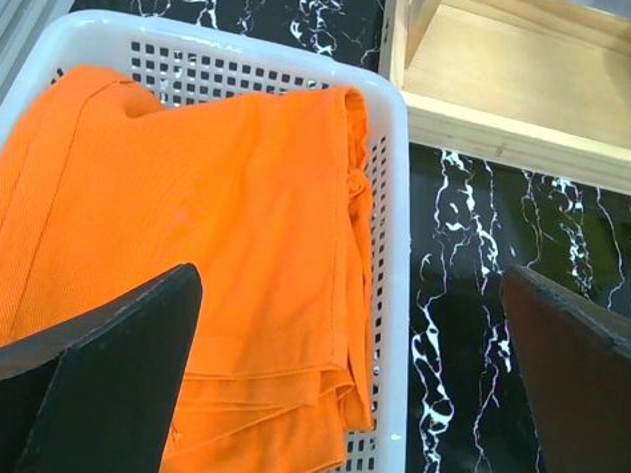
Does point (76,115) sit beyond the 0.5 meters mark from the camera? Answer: No
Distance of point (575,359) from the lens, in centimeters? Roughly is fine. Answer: 10
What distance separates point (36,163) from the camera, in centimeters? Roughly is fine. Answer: 32
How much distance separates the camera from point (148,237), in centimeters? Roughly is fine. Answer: 34
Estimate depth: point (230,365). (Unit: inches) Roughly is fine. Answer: 12
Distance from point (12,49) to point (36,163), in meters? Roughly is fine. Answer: 0.27
